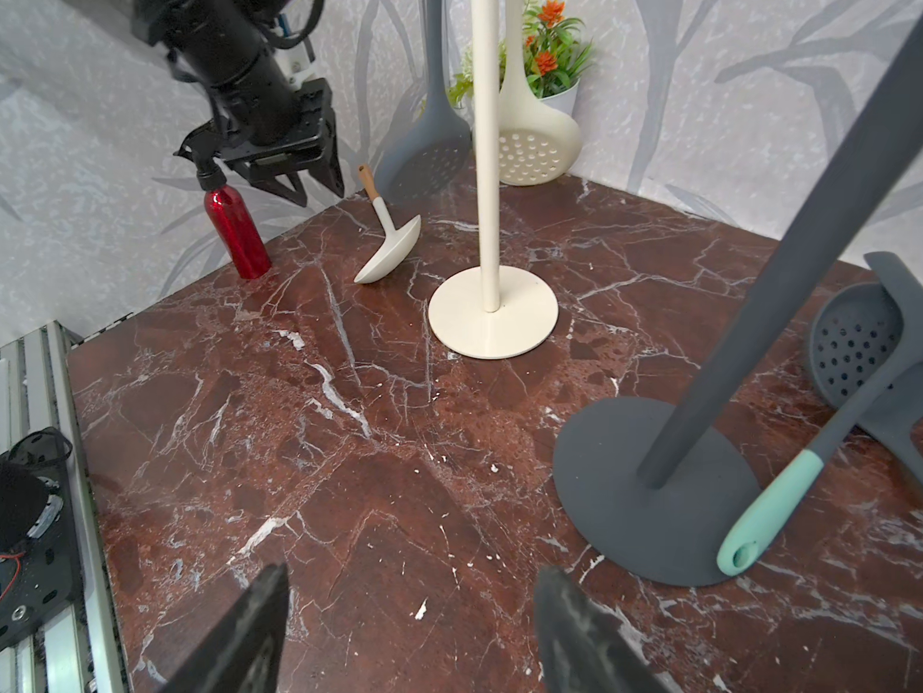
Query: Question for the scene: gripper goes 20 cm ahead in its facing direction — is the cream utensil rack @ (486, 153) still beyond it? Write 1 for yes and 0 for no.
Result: 1
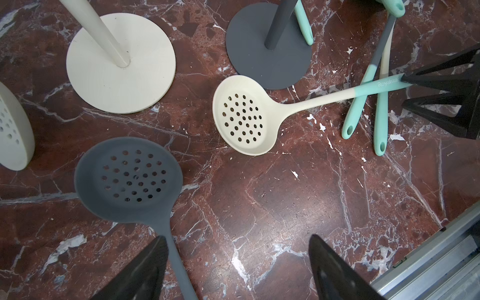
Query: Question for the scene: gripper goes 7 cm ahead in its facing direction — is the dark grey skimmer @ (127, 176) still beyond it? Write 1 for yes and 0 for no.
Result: 1
